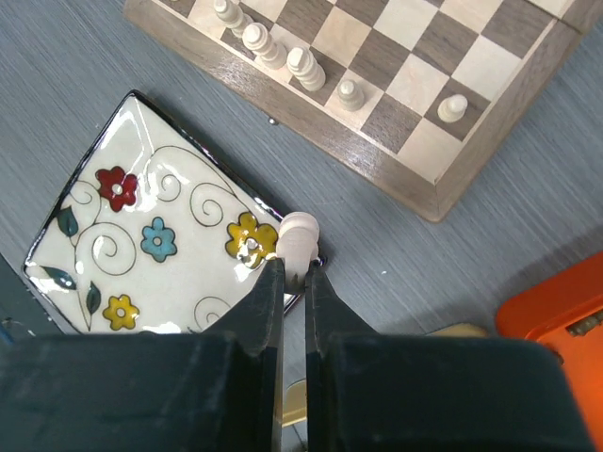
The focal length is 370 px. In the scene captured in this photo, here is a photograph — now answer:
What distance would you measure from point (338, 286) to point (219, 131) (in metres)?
0.161

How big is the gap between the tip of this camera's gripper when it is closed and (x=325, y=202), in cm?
15.0

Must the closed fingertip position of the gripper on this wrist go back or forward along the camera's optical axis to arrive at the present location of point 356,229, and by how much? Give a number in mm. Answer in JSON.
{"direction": "forward", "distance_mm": 142}

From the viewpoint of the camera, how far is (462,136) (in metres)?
0.243

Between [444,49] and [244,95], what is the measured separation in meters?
0.140

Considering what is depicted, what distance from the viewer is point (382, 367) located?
0.110 ft

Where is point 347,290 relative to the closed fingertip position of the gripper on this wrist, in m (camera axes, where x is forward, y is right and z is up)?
(0.150, 0.039, -0.035)

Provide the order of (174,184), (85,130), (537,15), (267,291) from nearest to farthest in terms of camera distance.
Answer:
(267,291), (537,15), (174,184), (85,130)

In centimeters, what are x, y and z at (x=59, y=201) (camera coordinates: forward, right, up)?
(32.0, -21.3, 2.1)

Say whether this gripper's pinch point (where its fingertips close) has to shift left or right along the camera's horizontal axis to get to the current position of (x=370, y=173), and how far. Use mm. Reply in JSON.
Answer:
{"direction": "right", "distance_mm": 50}

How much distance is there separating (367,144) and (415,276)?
0.358 feet

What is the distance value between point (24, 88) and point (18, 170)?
3.01 inches

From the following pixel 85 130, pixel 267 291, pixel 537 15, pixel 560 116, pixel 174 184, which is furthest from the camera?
pixel 85 130

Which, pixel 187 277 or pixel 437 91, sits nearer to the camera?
pixel 437 91

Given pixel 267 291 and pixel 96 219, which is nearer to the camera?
pixel 267 291

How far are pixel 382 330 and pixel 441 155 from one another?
14.5 centimetres

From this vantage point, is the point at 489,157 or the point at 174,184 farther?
the point at 174,184

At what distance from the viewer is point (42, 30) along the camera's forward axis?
32.3cm

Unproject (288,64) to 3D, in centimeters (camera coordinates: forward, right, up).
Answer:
(21.2, -0.8, 9.3)

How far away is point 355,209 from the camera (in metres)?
0.289

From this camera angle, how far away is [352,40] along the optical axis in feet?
0.814

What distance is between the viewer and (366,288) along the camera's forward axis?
296mm

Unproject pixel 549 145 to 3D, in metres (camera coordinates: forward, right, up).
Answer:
(0.255, 0.172, 0.056)

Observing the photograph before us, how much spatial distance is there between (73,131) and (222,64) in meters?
0.164

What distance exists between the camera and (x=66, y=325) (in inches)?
14.36

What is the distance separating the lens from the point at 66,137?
1.094ft

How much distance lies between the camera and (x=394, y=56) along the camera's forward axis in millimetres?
244
